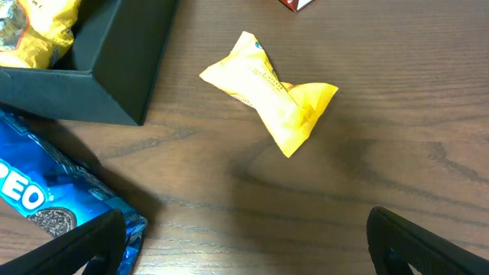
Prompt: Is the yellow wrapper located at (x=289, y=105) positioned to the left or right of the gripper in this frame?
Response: Right, as far as I can tell.

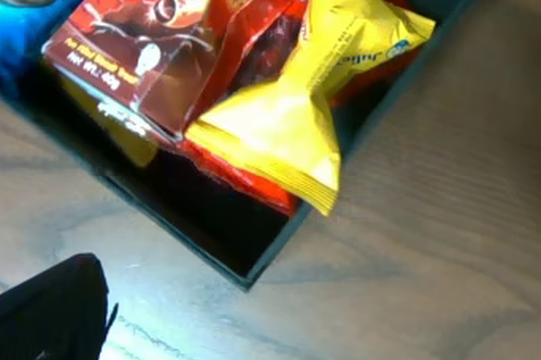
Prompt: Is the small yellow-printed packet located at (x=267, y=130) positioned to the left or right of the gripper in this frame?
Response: Left, as far as I can tell.

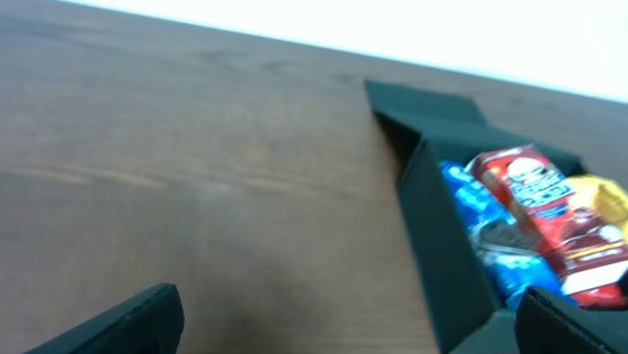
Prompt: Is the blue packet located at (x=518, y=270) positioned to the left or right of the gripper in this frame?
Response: Right, as far as I can tell.

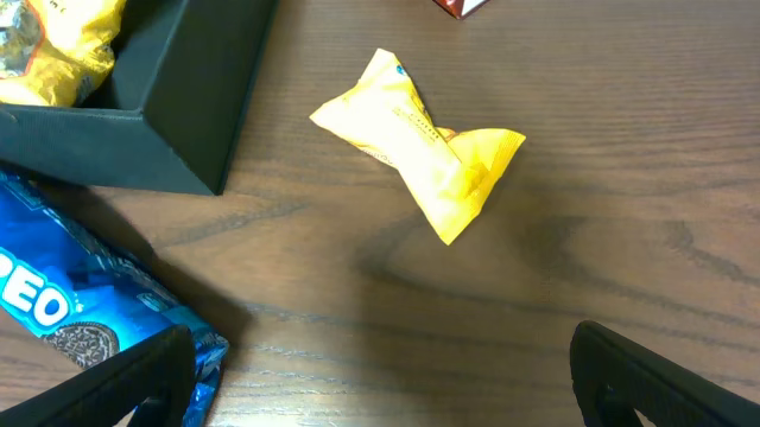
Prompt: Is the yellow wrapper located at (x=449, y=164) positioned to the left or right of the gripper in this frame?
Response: Right, as far as I can tell.

